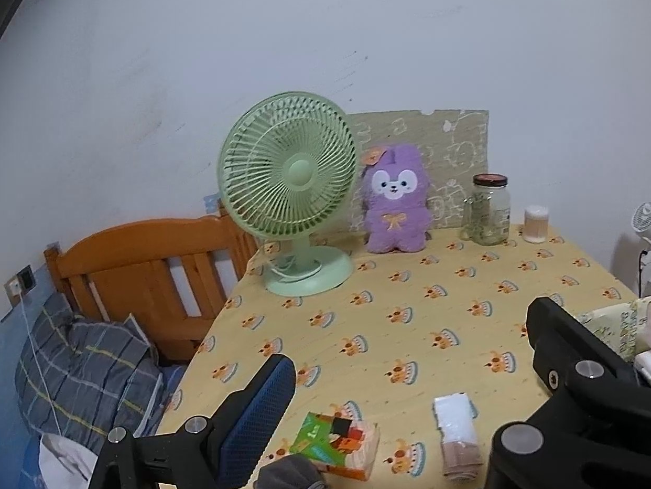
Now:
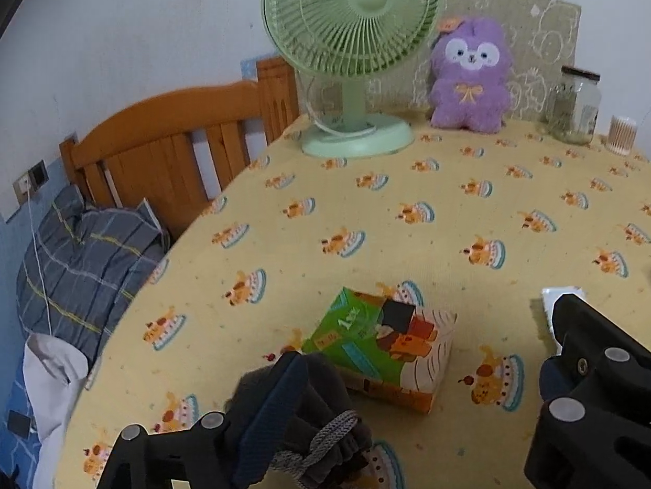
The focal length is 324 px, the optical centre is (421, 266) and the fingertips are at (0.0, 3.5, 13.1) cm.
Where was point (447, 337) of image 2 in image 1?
[372, 437]
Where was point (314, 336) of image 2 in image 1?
[295, 443]
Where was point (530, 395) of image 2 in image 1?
[429, 466]
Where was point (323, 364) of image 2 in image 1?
[300, 458]
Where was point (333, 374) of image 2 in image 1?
[307, 462]
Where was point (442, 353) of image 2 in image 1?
[368, 447]
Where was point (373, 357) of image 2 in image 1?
[329, 452]
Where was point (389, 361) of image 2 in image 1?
[338, 454]
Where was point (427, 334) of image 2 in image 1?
[359, 437]
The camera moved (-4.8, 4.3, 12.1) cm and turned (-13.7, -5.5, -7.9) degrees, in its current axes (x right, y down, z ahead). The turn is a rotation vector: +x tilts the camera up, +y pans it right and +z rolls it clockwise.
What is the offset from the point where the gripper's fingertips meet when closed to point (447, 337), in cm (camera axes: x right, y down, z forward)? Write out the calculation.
Match in image 1: (372, 437)
Lens distortion: too large to triangulate
Depth ≈ 16.5 cm
Right of the camera = (x - centre x) × depth / focal length = (447 - 421) × 16.5 / 324 = 1.3 cm
Down from the camera = (y - centre y) × depth / focal length = (337 - 266) × 16.5 / 324 = 3.6 cm
From the fingertips = (right, down, depth) - fingertips = (1.3, 3.6, 16.5) - (0.0, 3.5, 13.1) = (1.3, 0.1, 3.4) cm
Between the fingers? no
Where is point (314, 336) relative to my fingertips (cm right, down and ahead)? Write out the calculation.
Match in image 1: (295, 443)
Lens distortion: too large to triangulate
Depth ≈ 15.9 cm
Right of the camera ≈ -5.6 cm
Down from the camera ≈ 3.6 cm
From the fingertips = (right, down, depth) - fingertips = (-5.6, 3.6, 15.9) - (0.0, 3.5, 13.1) = (-5.6, 0.1, 2.8) cm
Between the fingers? no
